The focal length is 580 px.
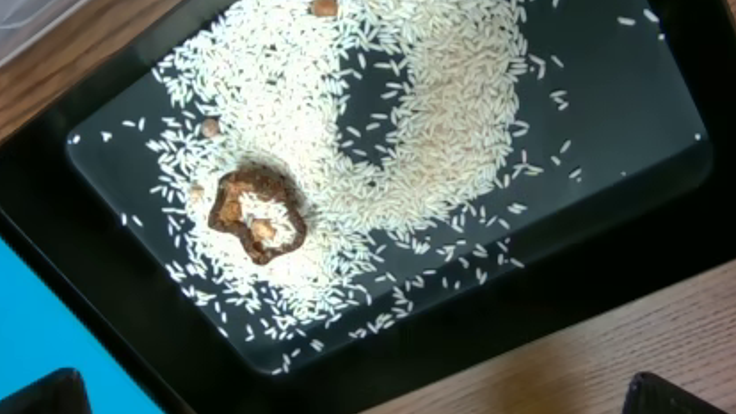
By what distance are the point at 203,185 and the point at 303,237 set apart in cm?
5.5

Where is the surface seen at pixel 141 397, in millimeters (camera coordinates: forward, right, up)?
(319, -126, -106)

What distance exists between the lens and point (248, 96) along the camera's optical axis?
24.5 centimetres

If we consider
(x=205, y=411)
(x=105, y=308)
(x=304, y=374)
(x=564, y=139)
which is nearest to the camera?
(x=564, y=139)

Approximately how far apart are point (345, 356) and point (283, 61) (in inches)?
6.08

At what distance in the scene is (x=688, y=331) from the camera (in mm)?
284

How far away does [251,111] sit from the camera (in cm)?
24.8

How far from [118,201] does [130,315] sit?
0.181 feet

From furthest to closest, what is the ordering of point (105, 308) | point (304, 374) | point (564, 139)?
point (304, 374), point (105, 308), point (564, 139)

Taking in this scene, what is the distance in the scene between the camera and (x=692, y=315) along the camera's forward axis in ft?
0.92

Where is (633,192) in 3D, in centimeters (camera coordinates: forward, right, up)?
(25.2, 11.5, 0.6)

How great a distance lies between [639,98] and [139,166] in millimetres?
219

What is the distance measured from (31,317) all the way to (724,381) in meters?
0.37

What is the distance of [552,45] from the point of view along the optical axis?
226 millimetres

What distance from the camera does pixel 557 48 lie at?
226mm

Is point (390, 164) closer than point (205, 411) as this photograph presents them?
Yes

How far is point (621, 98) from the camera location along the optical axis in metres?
0.23

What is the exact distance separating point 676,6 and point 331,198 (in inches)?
6.14

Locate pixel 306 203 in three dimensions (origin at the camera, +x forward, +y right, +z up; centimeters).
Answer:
(26.6, -2.8, 0.2)

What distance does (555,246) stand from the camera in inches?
10.47

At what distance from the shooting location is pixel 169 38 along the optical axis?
0.24 meters

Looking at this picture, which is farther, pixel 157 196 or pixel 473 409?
pixel 473 409
